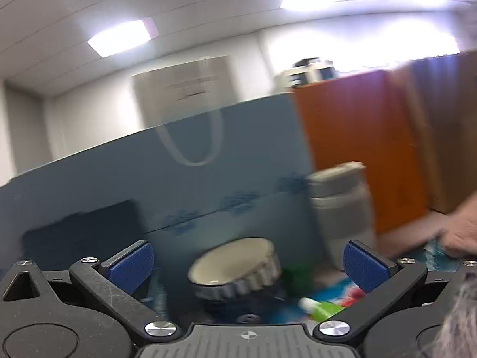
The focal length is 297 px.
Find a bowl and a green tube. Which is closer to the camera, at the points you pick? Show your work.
Bowl: at (236, 267), depth ~ 32.9 cm
Green tube: at (321, 307), depth ~ 28.4 cm
Comparison: 28.4 < 32.9
Answer: green tube
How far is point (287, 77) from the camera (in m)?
3.677
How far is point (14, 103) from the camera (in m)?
2.779
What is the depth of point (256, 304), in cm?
30.8
